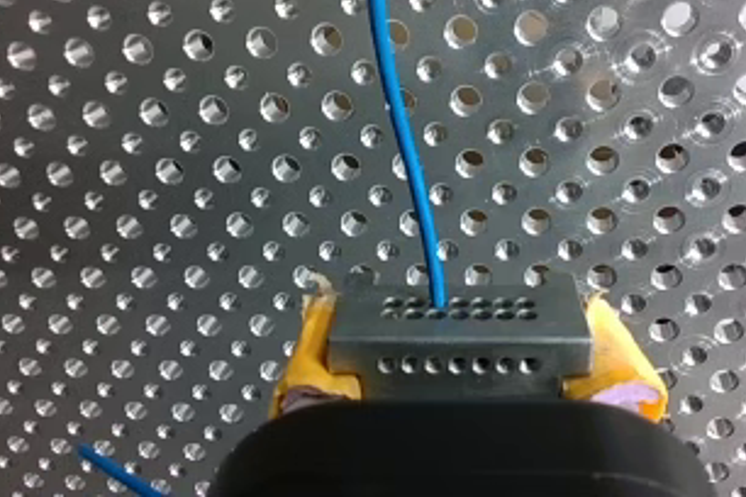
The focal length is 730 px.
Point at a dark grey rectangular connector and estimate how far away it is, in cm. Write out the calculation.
Position in the image: (491, 347)
Edge pixels: (330, 337), (588, 337)
Apparent size = 588 − 330 = 258 px
True size ≈ 4.0 cm
Distance from the camera = focal length × true size ÷ apparent size = 730 × 4.0 ÷ 258 = 11.3 cm
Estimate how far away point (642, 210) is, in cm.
22.7
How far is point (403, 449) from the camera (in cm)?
8.0
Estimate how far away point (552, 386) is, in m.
0.116
